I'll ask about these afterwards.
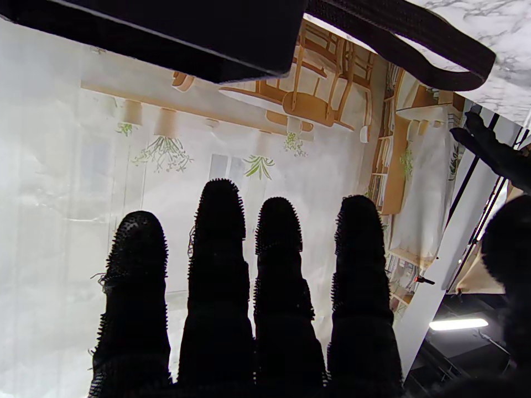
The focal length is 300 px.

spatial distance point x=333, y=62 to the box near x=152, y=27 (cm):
71
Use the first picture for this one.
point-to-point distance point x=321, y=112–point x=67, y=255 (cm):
62
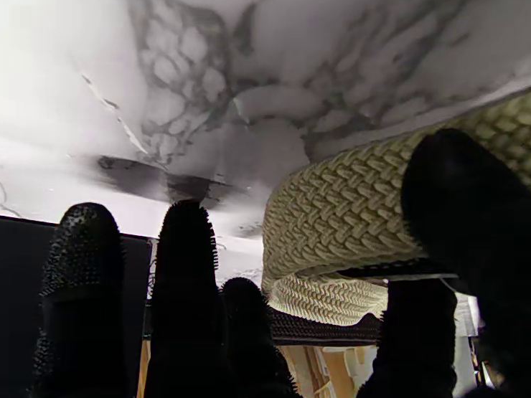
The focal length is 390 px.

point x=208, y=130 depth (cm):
11
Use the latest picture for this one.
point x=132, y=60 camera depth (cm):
8
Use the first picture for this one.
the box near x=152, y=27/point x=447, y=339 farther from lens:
point x=447, y=339
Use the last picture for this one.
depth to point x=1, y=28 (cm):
7
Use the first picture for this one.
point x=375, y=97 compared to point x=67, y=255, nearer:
point x=67, y=255
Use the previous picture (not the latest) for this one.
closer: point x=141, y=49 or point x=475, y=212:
point x=141, y=49
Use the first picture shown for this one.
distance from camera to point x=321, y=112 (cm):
76
